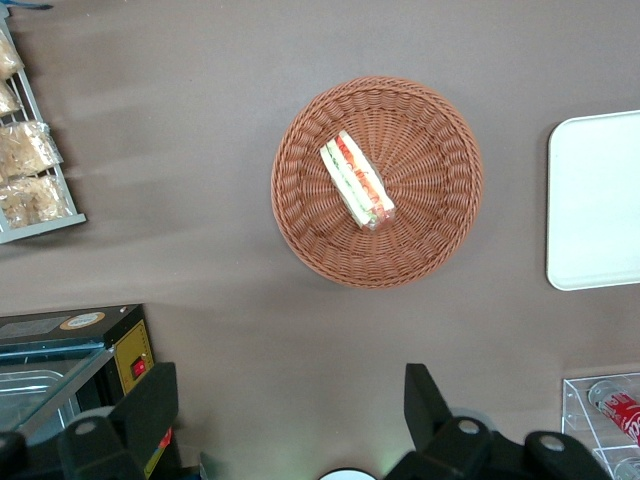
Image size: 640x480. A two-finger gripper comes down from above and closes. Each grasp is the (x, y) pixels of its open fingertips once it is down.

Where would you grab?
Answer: [[346, 218], [395, 197]]

